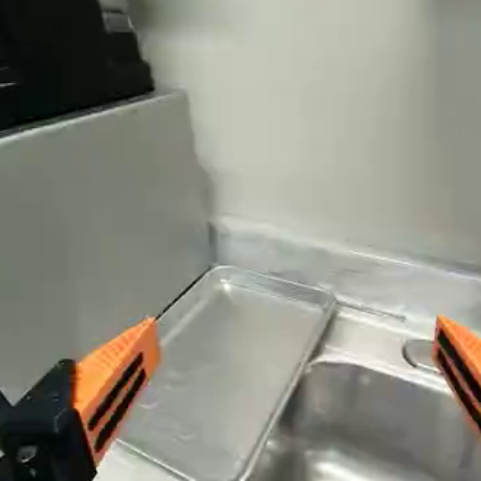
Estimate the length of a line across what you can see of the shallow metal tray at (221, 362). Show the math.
True size ≈ 31.9 cm
Endpoints: (167, 468), (266, 277)
Size in the image = √((266 - 167)² + (468 - 277)²) = 215 px
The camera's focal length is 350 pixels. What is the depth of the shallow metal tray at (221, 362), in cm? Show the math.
Distance from the camera = focal length × true size / size in the image = 350 × 31.9 / 215 = 51.9 cm
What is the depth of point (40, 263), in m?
0.336
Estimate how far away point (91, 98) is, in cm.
38.3
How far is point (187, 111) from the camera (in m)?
0.486
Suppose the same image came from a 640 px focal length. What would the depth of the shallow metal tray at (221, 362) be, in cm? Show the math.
Distance from the camera = focal length × true size / size in the image = 640 × 31.9 / 215 = 95.0 cm
